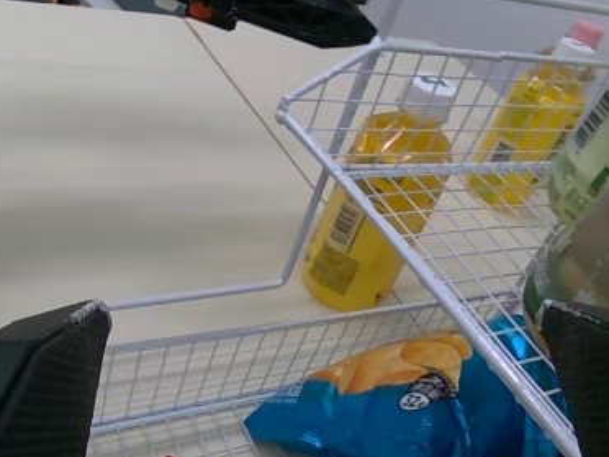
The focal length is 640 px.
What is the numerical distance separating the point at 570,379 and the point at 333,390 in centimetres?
18.3

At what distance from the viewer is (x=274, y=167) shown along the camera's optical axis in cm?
52.2

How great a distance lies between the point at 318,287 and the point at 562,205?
0.551 feet

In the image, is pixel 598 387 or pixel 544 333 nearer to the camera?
pixel 598 387

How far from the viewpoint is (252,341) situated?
1.172ft

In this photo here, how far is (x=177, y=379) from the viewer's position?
323 mm

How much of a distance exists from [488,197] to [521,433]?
0.35 m

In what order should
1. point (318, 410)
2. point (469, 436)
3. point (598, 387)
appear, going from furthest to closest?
point (318, 410) → point (469, 436) → point (598, 387)

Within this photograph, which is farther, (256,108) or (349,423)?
(256,108)

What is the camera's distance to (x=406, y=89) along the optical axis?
13.30 inches

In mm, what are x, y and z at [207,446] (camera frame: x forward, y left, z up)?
(297, 46, -104)

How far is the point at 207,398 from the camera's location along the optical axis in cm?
31.8

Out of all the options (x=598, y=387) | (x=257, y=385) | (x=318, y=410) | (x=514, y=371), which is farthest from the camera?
(x=257, y=385)

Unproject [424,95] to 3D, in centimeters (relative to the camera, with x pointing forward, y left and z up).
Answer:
(33.4, -6.1, 6.7)

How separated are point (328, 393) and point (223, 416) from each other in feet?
0.23

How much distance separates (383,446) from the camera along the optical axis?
226mm

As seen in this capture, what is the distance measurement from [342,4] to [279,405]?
201 millimetres

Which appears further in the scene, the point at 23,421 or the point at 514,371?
the point at 514,371

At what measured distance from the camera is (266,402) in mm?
304

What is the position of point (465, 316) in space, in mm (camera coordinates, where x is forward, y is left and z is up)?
(155, -39, -22)

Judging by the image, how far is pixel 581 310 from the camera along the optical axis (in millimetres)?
98

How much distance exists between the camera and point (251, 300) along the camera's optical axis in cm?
38.7

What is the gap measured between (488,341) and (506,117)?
0.42 metres
